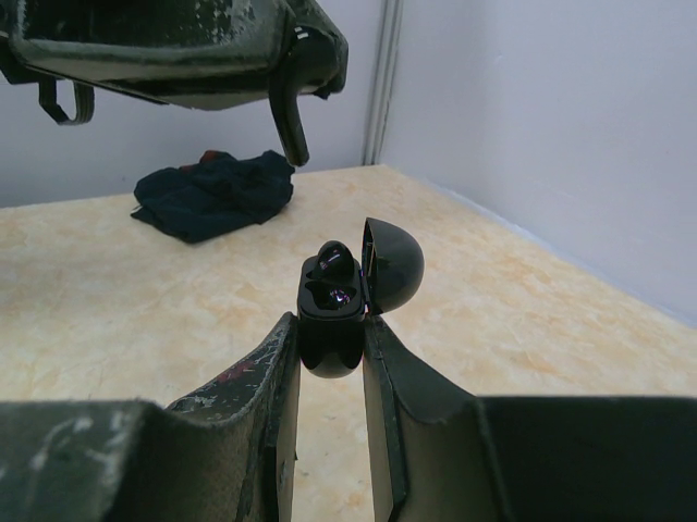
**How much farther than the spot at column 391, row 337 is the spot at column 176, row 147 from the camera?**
61.8 centimetres, approximately.

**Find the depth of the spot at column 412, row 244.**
It's 13.2 centimetres away.

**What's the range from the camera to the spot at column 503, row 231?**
The depth is 71.2 centimetres.

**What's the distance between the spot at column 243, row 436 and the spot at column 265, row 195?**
Around 58.5 centimetres.

